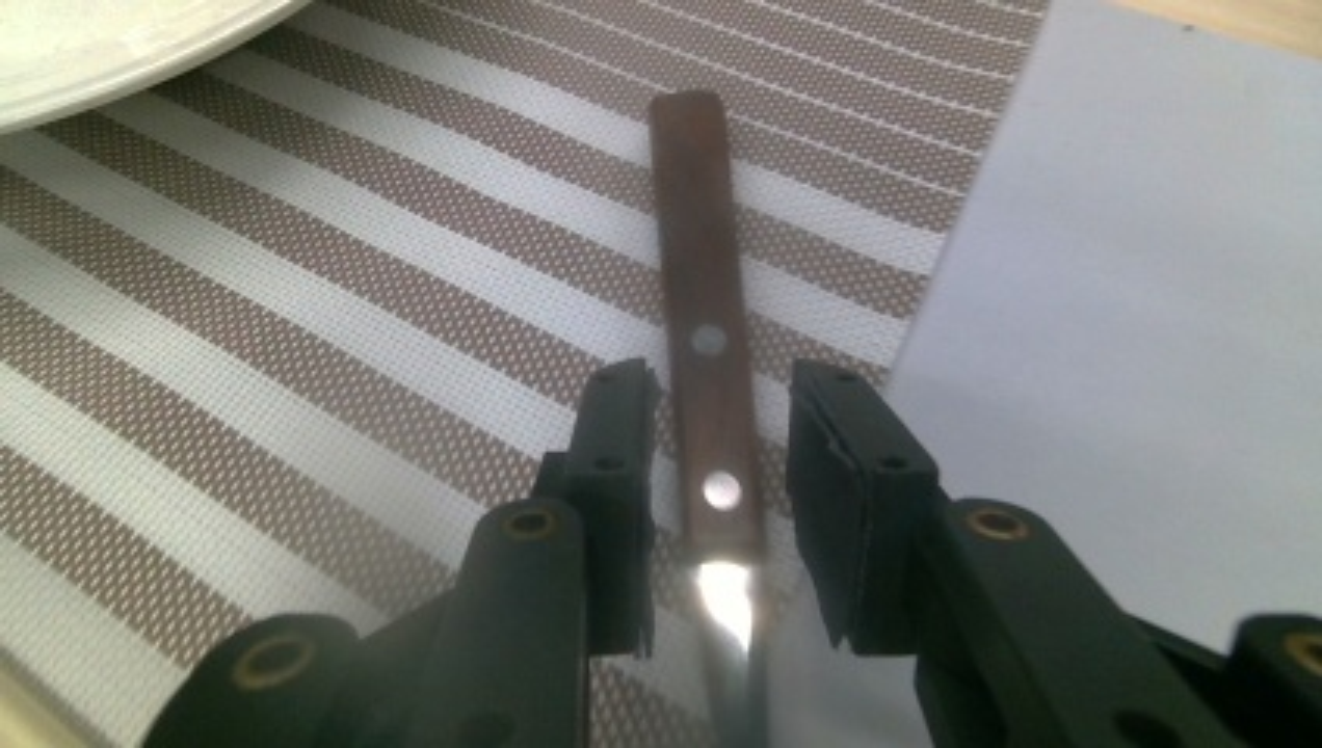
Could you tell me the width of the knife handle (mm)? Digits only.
12
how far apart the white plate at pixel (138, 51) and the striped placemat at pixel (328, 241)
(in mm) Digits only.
44
